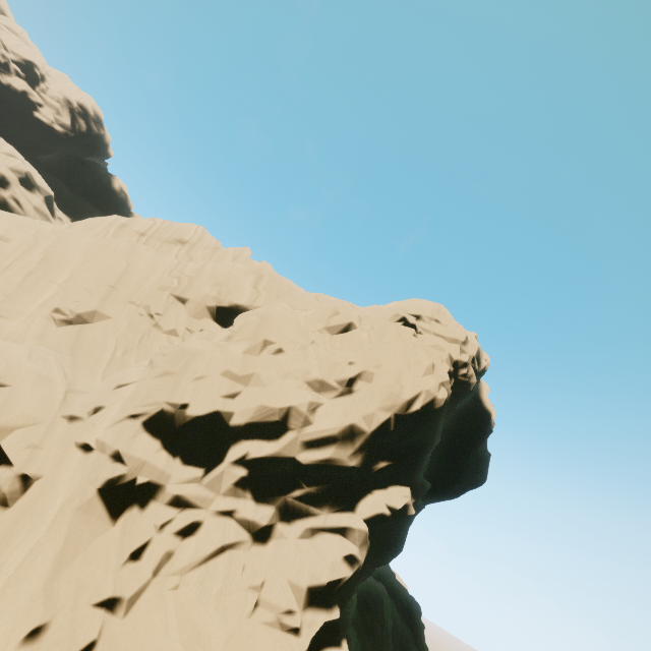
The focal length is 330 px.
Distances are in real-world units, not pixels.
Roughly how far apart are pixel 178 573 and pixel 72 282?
52.8 feet

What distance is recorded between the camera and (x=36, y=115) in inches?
2482

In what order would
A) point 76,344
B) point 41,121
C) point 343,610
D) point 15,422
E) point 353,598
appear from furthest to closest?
point 41,121 > point 353,598 > point 76,344 > point 343,610 > point 15,422

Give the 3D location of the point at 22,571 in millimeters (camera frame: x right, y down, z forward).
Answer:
(-7474, 6067, 8039)

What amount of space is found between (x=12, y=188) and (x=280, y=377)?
213 ft

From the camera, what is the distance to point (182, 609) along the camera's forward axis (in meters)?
9.28

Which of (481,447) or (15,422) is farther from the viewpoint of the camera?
(481,447)

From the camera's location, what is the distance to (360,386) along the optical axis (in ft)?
42.2

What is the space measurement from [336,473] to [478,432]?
1236cm

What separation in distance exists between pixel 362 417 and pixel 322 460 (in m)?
2.10

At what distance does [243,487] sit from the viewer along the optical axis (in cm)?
1130

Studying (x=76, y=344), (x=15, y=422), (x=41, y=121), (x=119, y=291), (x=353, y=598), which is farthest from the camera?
(x=41, y=121)

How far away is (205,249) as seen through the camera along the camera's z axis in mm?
29750

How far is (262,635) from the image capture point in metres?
9.54

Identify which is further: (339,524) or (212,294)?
(212,294)

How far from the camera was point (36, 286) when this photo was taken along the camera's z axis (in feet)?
54.6

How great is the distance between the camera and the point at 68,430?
35.6ft

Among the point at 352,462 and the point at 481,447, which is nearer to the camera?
the point at 352,462

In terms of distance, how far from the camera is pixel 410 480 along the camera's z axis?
41.6 feet

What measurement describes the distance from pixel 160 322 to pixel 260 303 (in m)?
5.82

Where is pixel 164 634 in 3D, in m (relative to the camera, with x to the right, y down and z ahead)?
(-4.26, 8.17, 8.61)

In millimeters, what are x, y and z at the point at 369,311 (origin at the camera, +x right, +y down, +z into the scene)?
(2619, -813, 19266)

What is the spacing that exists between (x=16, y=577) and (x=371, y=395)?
11.0m
